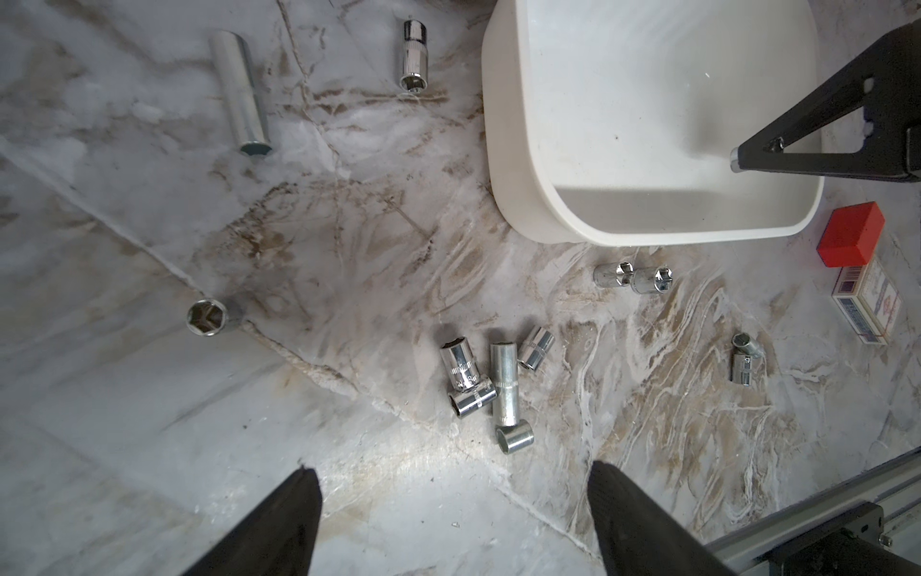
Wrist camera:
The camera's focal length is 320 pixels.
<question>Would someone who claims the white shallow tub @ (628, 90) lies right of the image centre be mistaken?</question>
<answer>No</answer>
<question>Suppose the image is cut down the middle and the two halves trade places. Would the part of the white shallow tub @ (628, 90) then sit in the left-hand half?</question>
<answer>Yes</answer>
